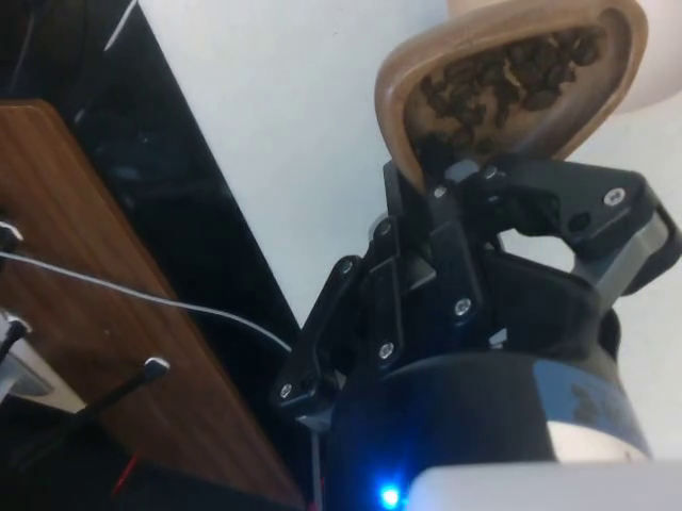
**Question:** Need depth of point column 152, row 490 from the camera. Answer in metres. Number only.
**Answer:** 1.235

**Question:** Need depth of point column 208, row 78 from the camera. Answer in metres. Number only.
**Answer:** 0.440

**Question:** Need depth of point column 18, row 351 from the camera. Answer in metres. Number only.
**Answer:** 1.127

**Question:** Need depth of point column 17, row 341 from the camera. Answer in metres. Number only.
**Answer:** 1.094

